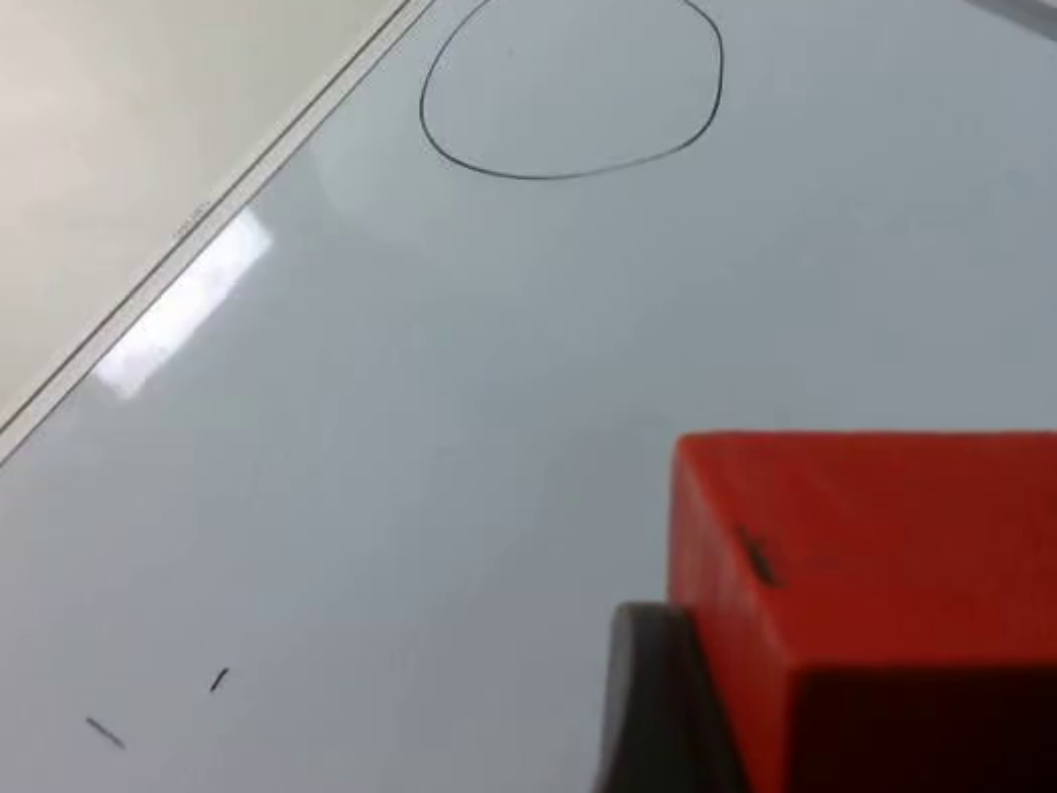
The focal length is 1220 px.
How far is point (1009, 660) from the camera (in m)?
0.078
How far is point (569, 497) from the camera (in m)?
0.455
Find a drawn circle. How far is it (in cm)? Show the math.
Pixel: (573, 69)
Opposite edges: (430, 70), (723, 70)
Span in pixels = 723 - 430 = 293 px
True span ≈ 12.9 cm
Depth = focal length × true span / span in pixels = 1220 × 12.9 / 293 = 53.7 cm
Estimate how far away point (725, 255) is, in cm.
49.5
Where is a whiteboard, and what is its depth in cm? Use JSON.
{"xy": [444, 412], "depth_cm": 47.4}
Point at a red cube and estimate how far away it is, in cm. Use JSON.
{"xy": [920, 624], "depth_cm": 8.2}
